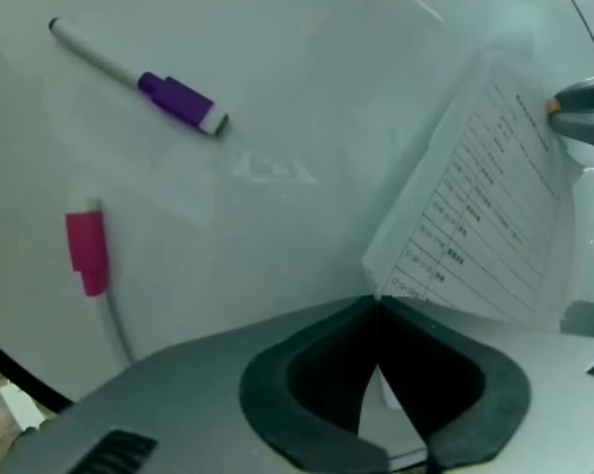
- How far does the surface at (x=376, y=127) sit from the surface at (x=487, y=18)?
- 0.192 metres.
- Now find how far the surface at (x=214, y=137) is from the surface at (x=558, y=127).
- 0.310 metres.
- Distance of the surface at (x=231, y=126) relative to the surface at (x=267, y=303)?
- 0.096 metres.
- Check whether the distance from the camera to the surface at (x=376, y=127) is below 0.2 metres. Reply YES or NO.
- YES.
- Work out how far the surface at (x=448, y=118) is from the camera's viewpoint.
- 0.128 metres.
